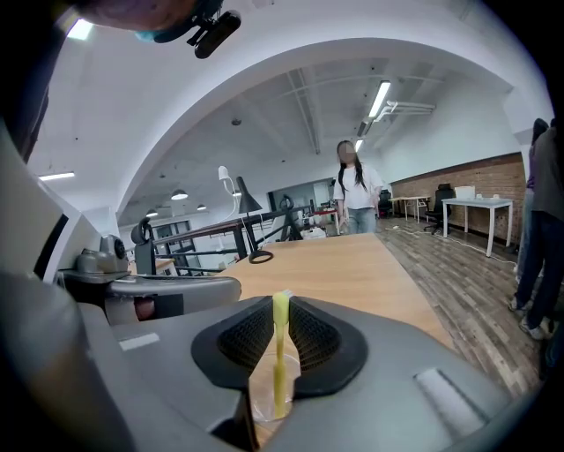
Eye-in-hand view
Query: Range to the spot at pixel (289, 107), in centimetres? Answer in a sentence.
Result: From the viewpoint of this photo, the spot at pixel (289, 107) is 253.2 cm away.
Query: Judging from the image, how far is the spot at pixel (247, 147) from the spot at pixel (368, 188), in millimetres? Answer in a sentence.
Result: The distance separating the spot at pixel (247, 147) and the spot at pixel (368, 188) is roughly 4139 mm.
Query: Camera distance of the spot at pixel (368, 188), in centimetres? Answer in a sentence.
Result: The estimated depth of the spot at pixel (368, 188) from the camera is 118.6 cm.
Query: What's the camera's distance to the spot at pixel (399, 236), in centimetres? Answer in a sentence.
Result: From the viewpoint of this photo, the spot at pixel (399, 236) is 244.3 cm away.
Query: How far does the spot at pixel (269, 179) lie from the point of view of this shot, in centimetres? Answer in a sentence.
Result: The spot at pixel (269, 179) is at a depth of 547.2 cm.
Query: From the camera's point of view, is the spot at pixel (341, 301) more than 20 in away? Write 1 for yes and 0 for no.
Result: 0
